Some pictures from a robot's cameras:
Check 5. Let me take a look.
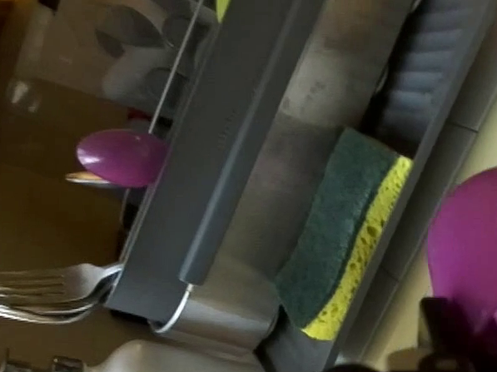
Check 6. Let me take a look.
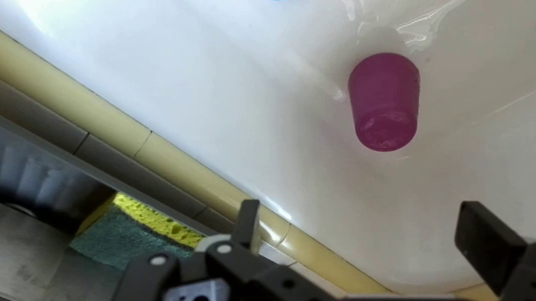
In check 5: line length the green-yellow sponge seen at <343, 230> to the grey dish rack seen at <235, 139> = 0.089 meters
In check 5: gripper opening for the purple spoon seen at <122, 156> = 0.047 meters
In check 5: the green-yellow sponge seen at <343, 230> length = 0.116 meters
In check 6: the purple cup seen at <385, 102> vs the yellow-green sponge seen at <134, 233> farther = the purple cup
